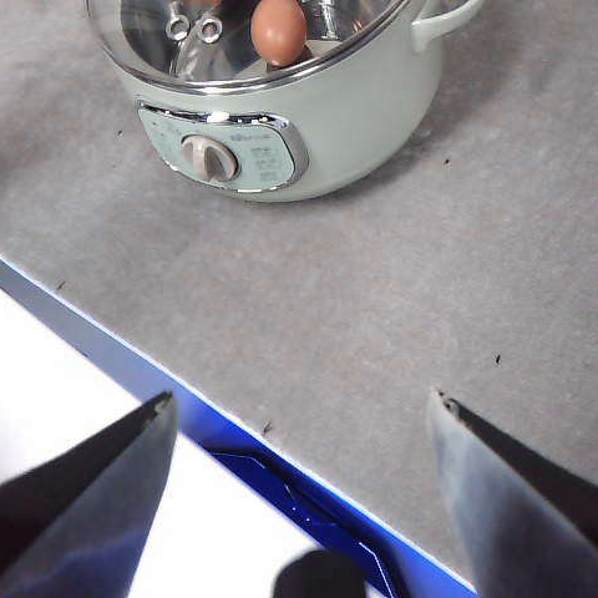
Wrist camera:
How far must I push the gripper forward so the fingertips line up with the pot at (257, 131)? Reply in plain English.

The pot: 24.5 centimeters.

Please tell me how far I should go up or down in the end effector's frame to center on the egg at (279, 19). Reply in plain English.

Estimate: 11.3 centimeters up.

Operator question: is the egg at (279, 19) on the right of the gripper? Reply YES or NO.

NO

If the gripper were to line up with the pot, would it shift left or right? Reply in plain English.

Looks like left.

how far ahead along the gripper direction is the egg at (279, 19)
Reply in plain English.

34.4 centimeters more.

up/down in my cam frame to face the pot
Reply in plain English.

I'd say up.

